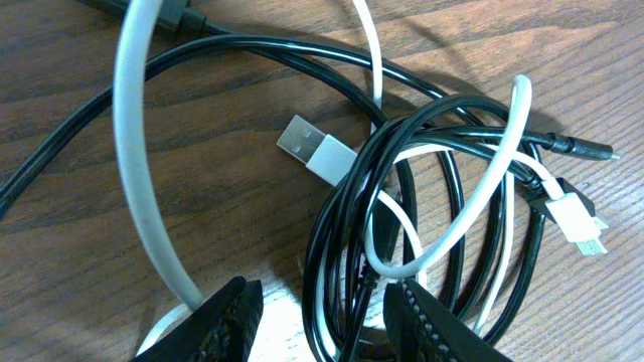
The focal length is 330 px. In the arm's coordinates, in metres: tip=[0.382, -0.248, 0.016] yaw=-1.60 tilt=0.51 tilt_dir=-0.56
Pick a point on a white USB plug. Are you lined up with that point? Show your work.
White USB plug: pixel (314, 149)
Where the gripper would land: (313, 285)
Gap right in the image ≈ 0.002 m
Gap up in the image ≈ 0.044 m
Image right, in the arm's axes = (cos(yaw), sin(yaw)) = (cos(-1.60), sin(-1.60)) = (-0.029, -1.000)
Image up, in the arm's axes = (-sin(yaw), cos(yaw)) = (1.000, -0.029)
Move = gap right × image right + gap up × image up = 0.002 × (-0.029, -1.000) + 0.044 × (1.000, -0.029) = (0.044, -0.003) m
Goal = tip + move = (0.382, -0.248) + (0.044, -0.003) = (0.426, -0.251) m
Distance to move = √(0.044² + (-0.003)²) = 0.044 m
Lined up (within 0.02 m)? 0.044 ≥ 0.02, so no
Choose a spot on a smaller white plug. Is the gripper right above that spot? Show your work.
Smaller white plug: pixel (578, 223)
Where the gripper would land: (313, 285)
Gap right in the image ≈ 0.106 m
Gap up in the image ≈ 0.018 m
Image right, in the arm's axes = (cos(yaw), sin(yaw)) = (cos(-1.60), sin(-1.60)) = (-0.029, -1.000)
Image up, in the arm's axes = (-sin(yaw), cos(yaw)) = (1.000, -0.029)
Move = gap right × image right + gap up × image up = 0.106 × (-0.029, -1.000) + 0.018 × (1.000, -0.029) = (0.015, -0.107) m
Goal = tip + move = (0.382, -0.248) + (0.015, -0.107) = (0.397, -0.355) m
Distance to move = √(0.015² + (-0.107)²) = 0.108 m
Lined up (within 0.02 m)? 0.108 ≥ 0.02, so no
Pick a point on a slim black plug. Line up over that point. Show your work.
Slim black plug: pixel (578, 149)
Where the gripper would land: (313, 285)
Gap right in the image ≈ 0.107 m
Gap up in the image ≈ 0.047 m
Image right, in the arm's axes = (cos(yaw), sin(yaw)) = (cos(-1.60), sin(-1.60)) = (-0.029, -1.000)
Image up, in the arm's axes = (-sin(yaw), cos(yaw)) = (1.000, -0.029)
Move = gap right × image right + gap up × image up = 0.107 × (-0.029, -1.000) + 0.047 × (1.000, -0.029) = (0.044, -0.108) m
Goal = tip + move = (0.382, -0.248) + (0.044, -0.108) = (0.426, -0.356) m
Distance to move = √(0.044² + (-0.108)²) = 0.117 m
Lined up to begin with (within 0.02 m)? 0.117 ≥ 0.02, so no
